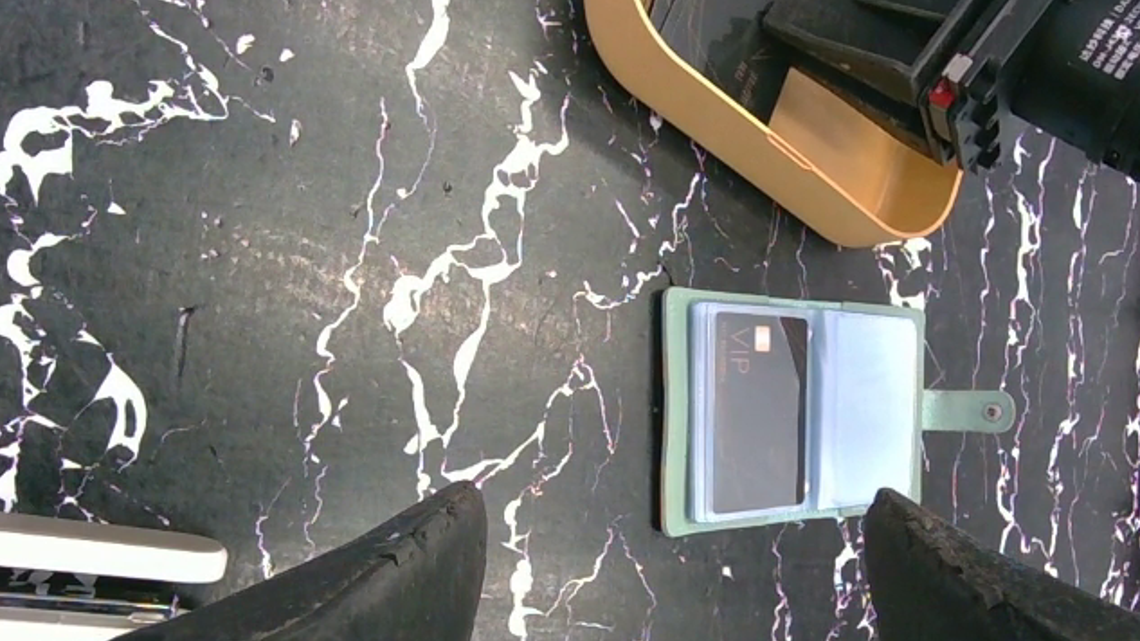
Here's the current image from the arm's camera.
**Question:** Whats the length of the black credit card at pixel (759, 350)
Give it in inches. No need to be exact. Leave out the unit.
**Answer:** 3

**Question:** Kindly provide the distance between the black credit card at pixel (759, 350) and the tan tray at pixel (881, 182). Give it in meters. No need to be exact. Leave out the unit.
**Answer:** 0.12

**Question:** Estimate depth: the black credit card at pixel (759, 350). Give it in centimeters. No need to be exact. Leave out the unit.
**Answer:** 34

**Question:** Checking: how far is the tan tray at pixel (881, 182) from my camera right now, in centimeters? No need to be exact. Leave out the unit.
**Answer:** 39

